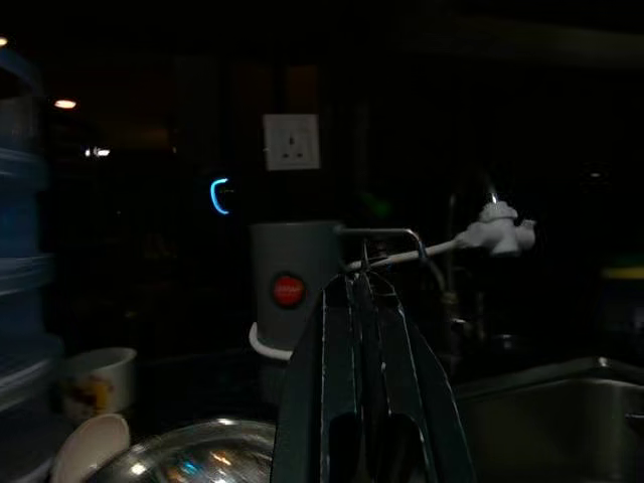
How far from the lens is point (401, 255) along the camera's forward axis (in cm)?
55.3

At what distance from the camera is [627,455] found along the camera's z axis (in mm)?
604

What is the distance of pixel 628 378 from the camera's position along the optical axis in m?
0.643

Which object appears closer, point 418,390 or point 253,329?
point 418,390

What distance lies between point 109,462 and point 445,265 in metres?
0.515

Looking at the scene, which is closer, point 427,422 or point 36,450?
point 427,422

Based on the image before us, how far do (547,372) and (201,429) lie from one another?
565mm

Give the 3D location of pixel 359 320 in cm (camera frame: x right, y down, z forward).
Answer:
(0.8, 1.7, 8.6)

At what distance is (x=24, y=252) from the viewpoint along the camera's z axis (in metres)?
0.466

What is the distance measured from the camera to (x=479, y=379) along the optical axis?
62.5cm

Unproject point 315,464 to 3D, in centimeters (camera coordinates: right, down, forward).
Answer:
(-0.1, 3.4, 6.2)

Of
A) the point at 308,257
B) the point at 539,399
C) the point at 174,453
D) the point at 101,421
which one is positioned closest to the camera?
the point at 174,453

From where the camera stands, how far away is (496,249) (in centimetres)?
47.8

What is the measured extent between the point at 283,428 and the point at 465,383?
0.619 m

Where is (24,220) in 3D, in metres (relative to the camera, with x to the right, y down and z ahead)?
(-0.343, -0.020, 0.469)

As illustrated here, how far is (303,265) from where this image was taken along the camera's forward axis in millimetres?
511

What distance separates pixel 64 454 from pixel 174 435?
15.0 centimetres

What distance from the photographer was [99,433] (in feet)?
1.289

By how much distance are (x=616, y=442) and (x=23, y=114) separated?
0.889 meters

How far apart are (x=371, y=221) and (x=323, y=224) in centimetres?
12.0

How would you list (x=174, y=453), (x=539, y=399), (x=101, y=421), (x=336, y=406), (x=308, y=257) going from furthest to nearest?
(x=539, y=399)
(x=308, y=257)
(x=101, y=421)
(x=174, y=453)
(x=336, y=406)

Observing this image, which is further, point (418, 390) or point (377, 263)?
point (377, 263)

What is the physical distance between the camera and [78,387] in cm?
47.3
